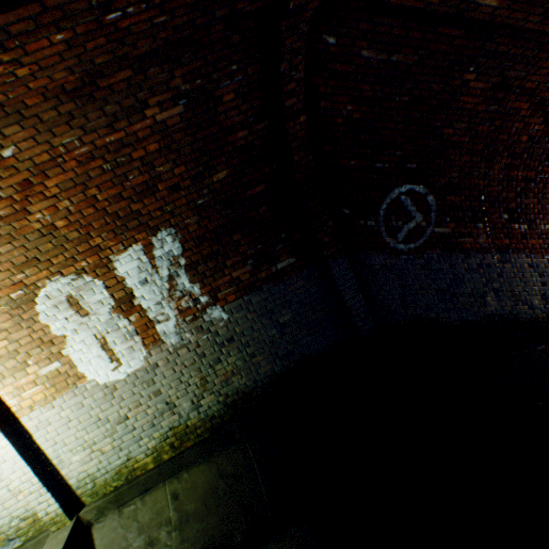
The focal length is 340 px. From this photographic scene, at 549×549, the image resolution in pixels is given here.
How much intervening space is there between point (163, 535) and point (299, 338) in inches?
122

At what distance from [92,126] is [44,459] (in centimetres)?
435

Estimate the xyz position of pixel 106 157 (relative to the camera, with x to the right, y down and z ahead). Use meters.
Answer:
(-1.70, -1.17, 3.54)

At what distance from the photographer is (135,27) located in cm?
237

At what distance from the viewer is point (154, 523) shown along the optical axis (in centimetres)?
439

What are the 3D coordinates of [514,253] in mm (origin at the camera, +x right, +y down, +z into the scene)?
(4098, -343, 5788)

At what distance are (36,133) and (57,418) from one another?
11.8 ft

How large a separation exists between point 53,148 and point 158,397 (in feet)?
10.9

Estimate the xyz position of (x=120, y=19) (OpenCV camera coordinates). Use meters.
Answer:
(-0.96, -1.59, 2.24)

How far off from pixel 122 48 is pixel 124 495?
5328 mm

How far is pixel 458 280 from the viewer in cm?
564

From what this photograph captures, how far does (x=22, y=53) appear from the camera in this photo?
7.00ft

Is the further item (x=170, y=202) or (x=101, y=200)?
(x=170, y=202)

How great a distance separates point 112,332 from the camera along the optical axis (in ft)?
15.0

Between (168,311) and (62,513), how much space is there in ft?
9.96

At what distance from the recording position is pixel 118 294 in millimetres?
4476

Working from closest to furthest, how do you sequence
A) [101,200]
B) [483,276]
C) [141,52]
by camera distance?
1. [141,52]
2. [101,200]
3. [483,276]

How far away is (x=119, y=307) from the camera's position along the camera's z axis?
4522 mm

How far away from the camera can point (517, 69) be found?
400 cm

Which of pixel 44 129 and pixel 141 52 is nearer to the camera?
pixel 141 52

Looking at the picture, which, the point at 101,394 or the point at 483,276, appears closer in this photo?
the point at 101,394

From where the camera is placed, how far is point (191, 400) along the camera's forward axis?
16.1 feet

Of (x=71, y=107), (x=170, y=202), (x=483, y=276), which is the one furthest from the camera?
(x=483, y=276)
